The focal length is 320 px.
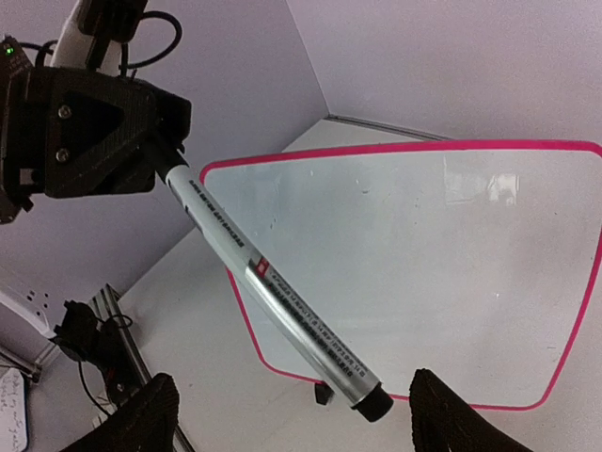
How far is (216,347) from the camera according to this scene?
0.486 meters

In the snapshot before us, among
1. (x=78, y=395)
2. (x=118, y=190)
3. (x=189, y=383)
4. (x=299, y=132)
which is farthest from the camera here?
(x=299, y=132)

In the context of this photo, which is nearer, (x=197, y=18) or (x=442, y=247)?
(x=442, y=247)

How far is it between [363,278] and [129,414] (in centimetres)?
22.6

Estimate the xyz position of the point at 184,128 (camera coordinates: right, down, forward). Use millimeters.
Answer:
(-43, -38, 119)

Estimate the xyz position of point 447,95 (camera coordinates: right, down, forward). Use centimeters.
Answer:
(31.1, -26.6, 57.4)

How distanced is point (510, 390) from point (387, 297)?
0.178 meters

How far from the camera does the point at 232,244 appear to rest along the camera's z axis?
3.66 inches

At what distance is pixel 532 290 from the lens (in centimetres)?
20.2

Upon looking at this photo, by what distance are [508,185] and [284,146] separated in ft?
2.328

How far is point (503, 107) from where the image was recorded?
0.491 metres

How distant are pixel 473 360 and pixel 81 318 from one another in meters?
0.557

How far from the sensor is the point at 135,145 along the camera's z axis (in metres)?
0.113

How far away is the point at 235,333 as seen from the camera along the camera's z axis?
492 millimetres

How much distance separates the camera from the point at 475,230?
0.206 m

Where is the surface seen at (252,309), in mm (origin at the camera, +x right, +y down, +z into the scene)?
(-47, 93, 356)

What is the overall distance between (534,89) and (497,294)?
1.412ft

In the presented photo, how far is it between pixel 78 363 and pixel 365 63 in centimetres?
93.2

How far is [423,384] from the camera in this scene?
0.083m

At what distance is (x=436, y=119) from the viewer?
0.640 meters

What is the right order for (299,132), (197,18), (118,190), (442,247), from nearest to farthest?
(118,190) → (442,247) → (197,18) → (299,132)

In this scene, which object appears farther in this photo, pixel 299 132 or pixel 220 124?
pixel 299 132

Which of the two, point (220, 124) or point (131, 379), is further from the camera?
point (220, 124)
